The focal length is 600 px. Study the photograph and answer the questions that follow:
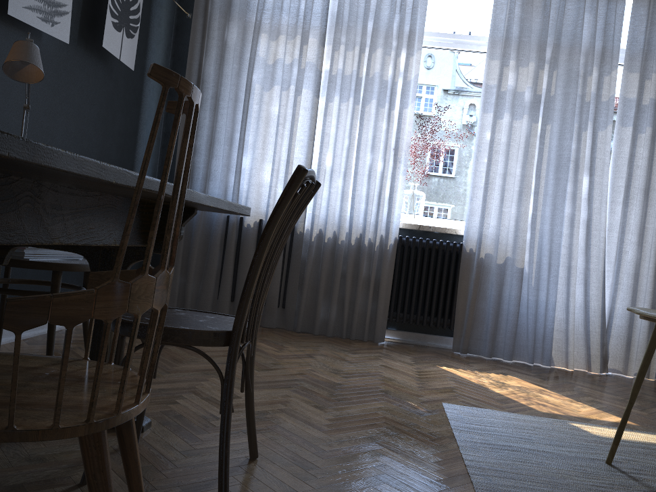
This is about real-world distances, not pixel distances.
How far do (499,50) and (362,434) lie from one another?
2.95 meters

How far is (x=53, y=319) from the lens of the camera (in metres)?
0.71

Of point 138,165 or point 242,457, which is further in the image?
point 138,165

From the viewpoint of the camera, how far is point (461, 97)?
14.5 ft

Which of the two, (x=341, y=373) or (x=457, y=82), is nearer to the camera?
(x=341, y=373)

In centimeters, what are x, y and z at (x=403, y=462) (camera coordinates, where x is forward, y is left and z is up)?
(182, -23, -66)

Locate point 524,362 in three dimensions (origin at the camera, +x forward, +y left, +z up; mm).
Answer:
(3965, -1307, -775)

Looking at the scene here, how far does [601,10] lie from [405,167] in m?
1.64

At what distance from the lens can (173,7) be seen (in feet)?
14.2

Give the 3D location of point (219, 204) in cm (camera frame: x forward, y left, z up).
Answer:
(163, 29, 11)

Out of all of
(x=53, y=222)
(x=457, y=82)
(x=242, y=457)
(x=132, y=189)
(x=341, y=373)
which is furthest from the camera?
(x=457, y=82)

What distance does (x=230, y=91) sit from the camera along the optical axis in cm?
416

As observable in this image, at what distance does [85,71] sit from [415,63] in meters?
2.08

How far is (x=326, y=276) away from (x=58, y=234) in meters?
2.85

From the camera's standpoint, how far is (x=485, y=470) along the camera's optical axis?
1.83 m

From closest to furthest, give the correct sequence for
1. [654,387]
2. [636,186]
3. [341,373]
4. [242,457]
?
[242,457] → [341,373] → [654,387] → [636,186]

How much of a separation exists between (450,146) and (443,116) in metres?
0.23

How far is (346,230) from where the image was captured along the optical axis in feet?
13.4

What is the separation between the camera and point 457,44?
439cm

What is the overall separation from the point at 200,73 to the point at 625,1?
2883 millimetres

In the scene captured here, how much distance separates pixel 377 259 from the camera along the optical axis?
4075mm

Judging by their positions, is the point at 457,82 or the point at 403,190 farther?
the point at 457,82

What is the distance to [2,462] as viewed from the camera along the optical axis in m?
1.49
